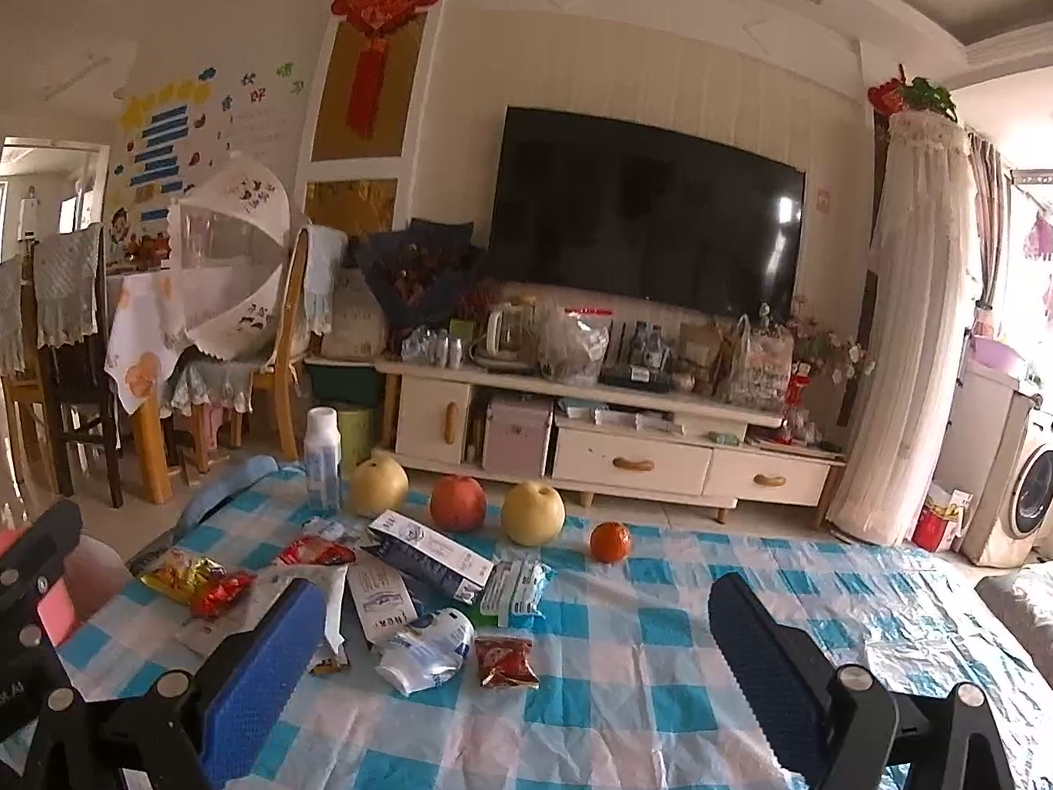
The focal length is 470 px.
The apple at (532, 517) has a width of 7.6 centimetres.
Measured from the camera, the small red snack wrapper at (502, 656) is 36.8 centimetres away.
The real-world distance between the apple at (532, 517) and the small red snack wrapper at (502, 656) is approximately 22.1 centimetres.
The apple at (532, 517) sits 56.8 centimetres from the camera.
